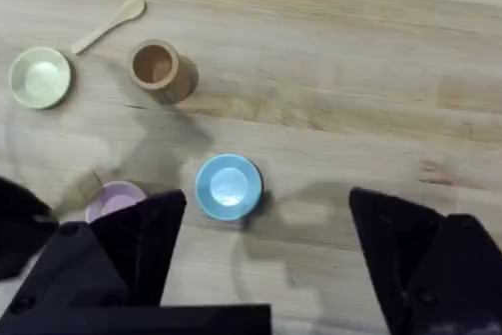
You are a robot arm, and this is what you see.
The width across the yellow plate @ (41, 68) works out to 0.080 meters.
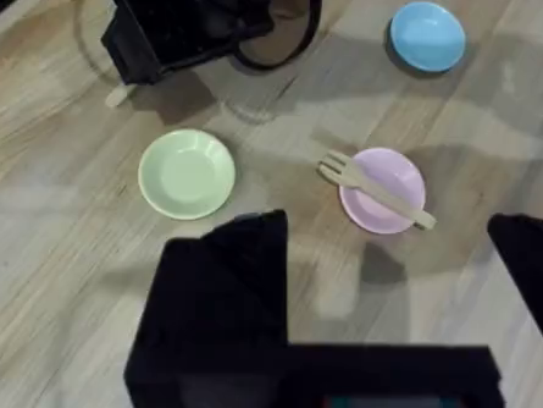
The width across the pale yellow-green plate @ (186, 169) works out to 0.079 meters.
